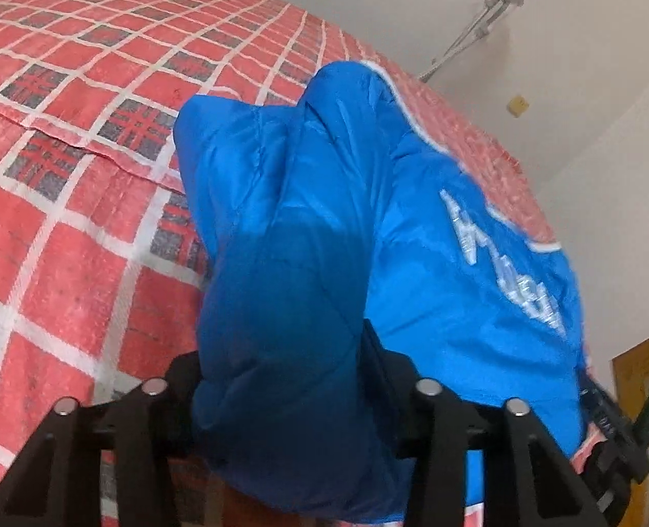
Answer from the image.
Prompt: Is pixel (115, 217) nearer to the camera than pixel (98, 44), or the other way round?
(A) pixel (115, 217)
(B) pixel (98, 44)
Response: A

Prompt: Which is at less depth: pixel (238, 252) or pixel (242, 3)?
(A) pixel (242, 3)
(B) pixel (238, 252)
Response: B

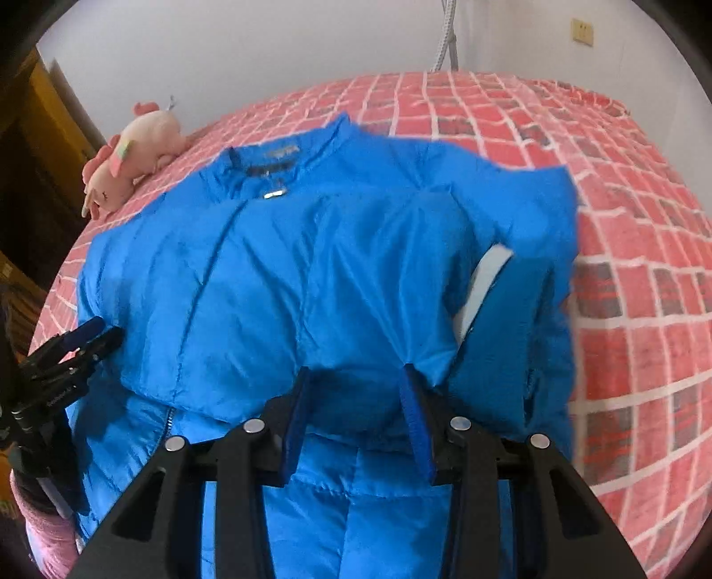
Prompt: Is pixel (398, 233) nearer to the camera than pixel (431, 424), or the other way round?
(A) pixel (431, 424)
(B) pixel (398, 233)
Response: A

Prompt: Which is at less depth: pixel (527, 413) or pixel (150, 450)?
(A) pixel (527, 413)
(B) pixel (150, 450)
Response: A

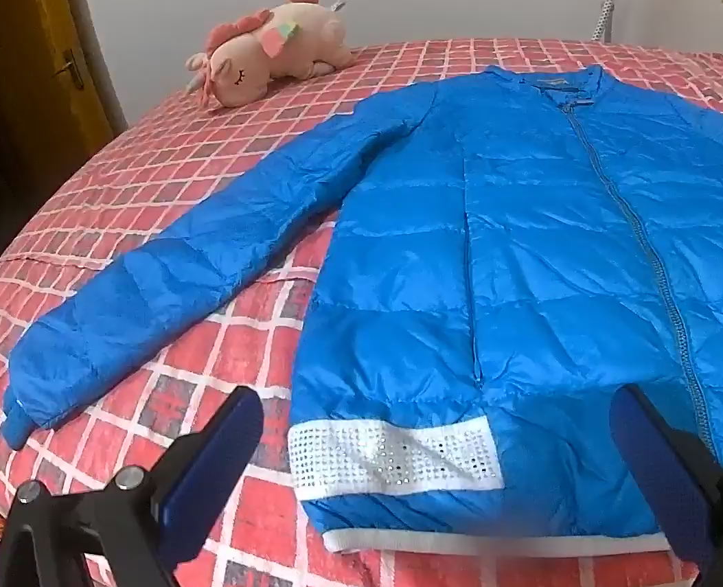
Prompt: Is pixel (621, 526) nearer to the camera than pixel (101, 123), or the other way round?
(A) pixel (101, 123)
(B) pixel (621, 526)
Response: B

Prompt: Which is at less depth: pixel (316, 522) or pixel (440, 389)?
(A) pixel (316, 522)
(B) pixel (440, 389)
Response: A

